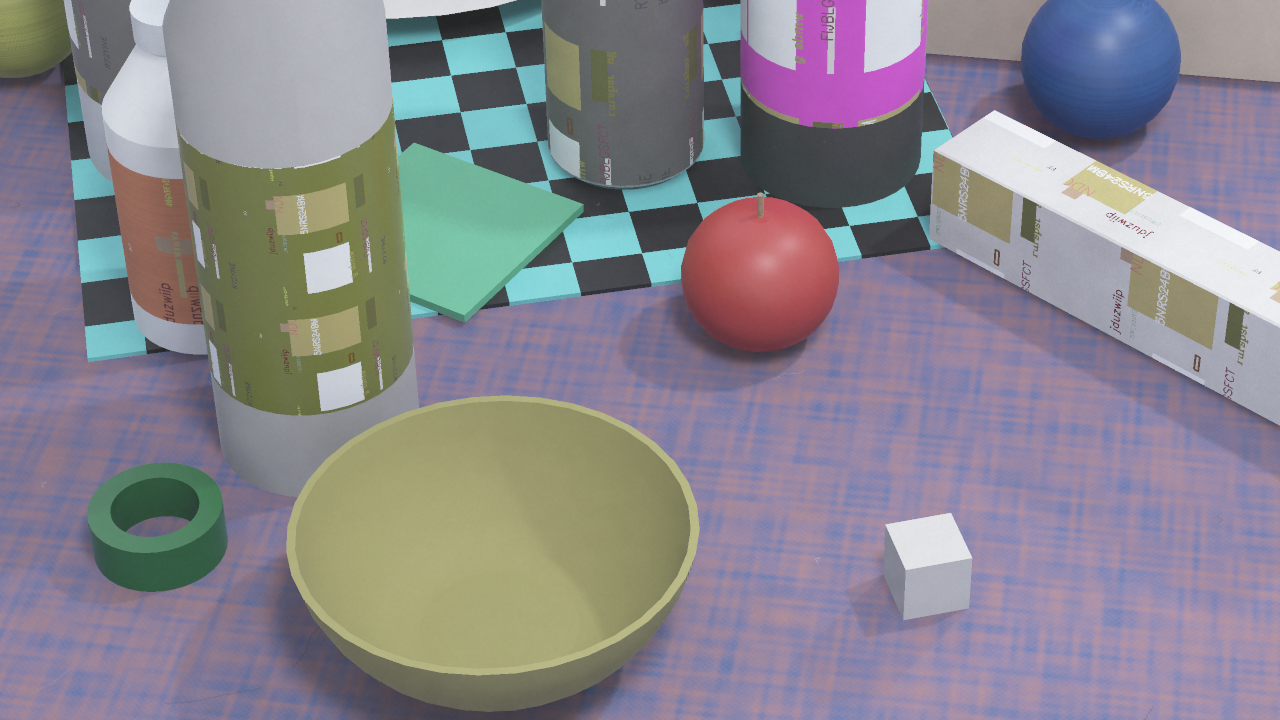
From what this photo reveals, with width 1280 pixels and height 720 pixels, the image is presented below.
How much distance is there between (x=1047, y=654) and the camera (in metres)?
1.069

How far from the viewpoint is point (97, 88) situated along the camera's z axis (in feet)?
4.144

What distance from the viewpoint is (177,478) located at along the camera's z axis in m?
1.121

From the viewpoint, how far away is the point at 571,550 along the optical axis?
110.2 cm

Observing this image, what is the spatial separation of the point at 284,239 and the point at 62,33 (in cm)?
31.0

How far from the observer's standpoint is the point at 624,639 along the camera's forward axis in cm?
100.9

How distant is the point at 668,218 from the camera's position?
126.6cm

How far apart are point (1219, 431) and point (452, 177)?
1.109ft

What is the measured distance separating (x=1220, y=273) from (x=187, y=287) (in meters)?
0.393

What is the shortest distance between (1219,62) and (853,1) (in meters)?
0.210

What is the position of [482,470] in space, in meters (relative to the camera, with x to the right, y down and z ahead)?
(-0.057, 0.040, 1.110)

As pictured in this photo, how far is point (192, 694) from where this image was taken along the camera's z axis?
3.486ft

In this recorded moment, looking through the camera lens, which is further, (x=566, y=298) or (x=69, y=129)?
(x=69, y=129)

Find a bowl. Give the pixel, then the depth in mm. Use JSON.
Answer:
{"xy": [493, 549], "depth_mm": 1108}

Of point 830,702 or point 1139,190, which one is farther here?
point 1139,190

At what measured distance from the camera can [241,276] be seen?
3.540 ft

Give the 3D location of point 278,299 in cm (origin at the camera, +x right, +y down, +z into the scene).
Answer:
(-12.7, -2.1, 108.1)

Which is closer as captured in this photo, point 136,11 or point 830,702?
point 830,702
